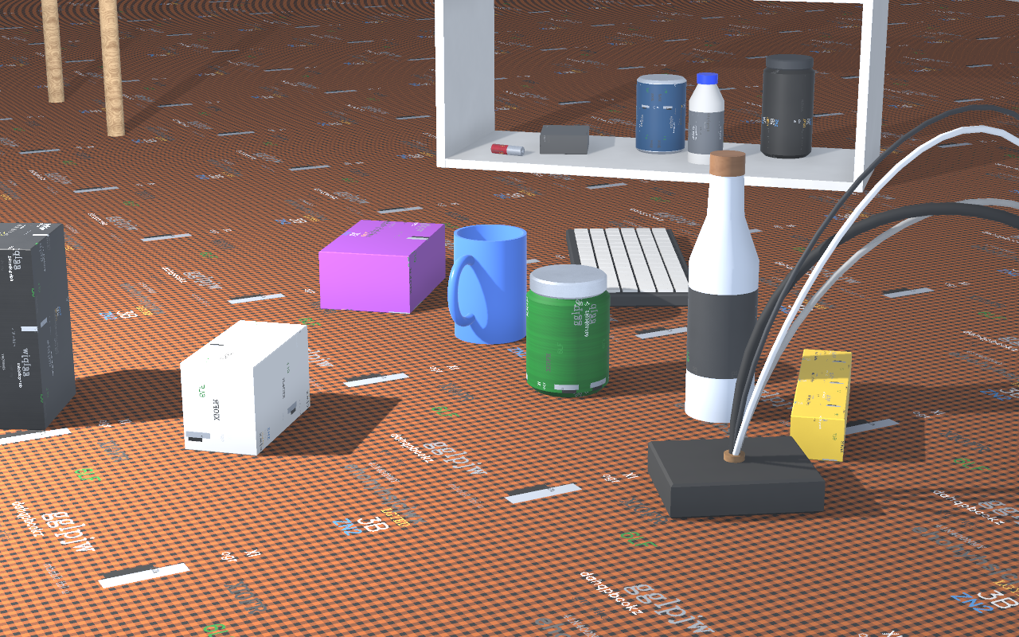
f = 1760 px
Please tell me the depth of the bottle at column 720, row 295 as seen from the camera. Answer in cm. Digits only.
149
At what distance from the camera does the box at column 821, row 404 appear? Answer in cm. Digits only.
146
closer to camera: the mug at column 489, row 283 or point column 732, row 277?
point column 732, row 277
